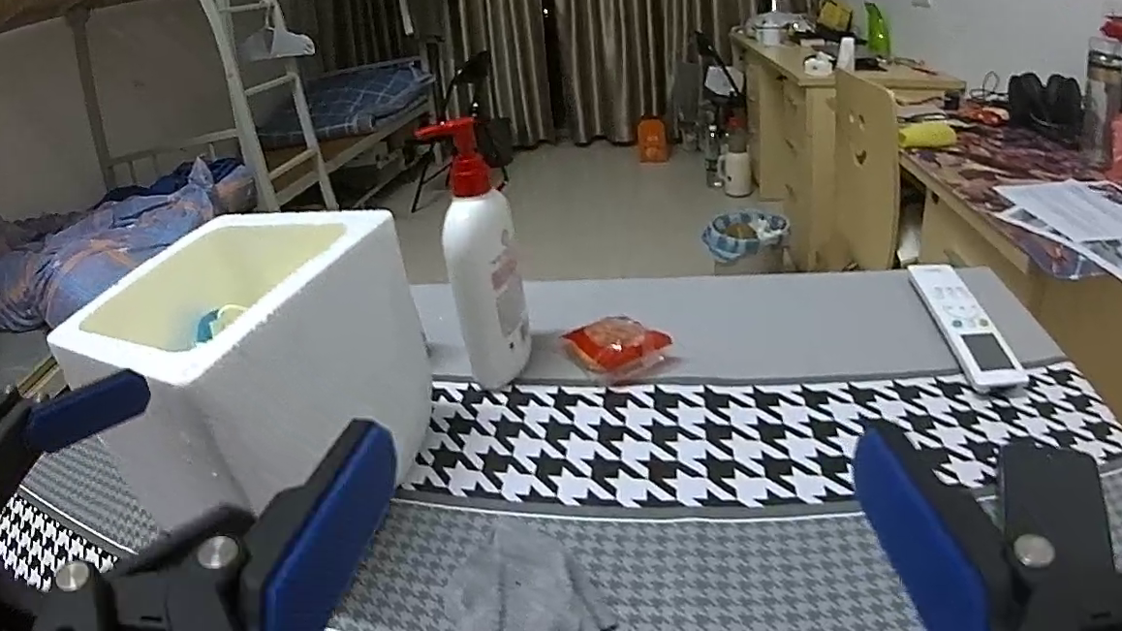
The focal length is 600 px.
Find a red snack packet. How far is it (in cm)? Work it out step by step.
Position in the image: (617, 347)
Edges: (577, 360), (659, 331)
Size in the image = √((659 - 577)² + (360 - 331)²) = 87 px
True size ≈ 6.7 cm
Depth = focal length × true size / size in the image = 600 × 6.7 / 87 = 46.2 cm
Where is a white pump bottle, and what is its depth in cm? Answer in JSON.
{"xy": [482, 279], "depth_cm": 40.4}
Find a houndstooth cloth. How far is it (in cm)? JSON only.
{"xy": [719, 454], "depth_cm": 36.4}
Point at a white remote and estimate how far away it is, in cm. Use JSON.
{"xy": [966, 328], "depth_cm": 42.7}
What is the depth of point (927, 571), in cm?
7.5
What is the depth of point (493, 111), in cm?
389.4
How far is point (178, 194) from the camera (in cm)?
143.3
